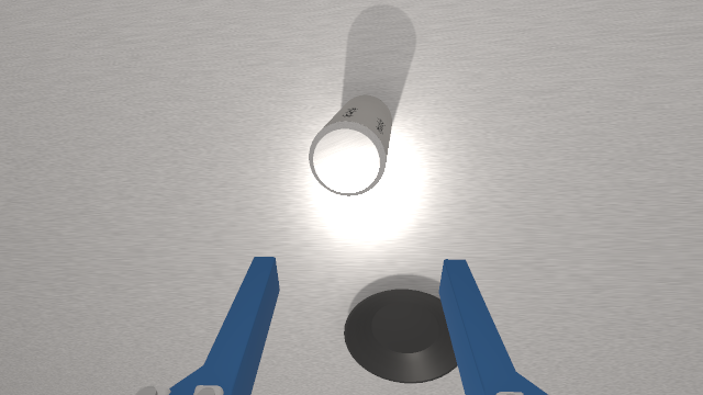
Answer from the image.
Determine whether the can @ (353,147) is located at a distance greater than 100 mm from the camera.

Yes.

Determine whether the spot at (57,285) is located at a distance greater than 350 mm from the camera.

Yes.

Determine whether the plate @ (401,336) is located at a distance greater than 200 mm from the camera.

Yes.

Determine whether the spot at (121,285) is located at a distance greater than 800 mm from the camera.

No.

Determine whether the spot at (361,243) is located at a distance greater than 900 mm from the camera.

No.

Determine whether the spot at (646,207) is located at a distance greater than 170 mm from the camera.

Yes.

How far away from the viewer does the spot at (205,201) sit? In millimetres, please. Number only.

425

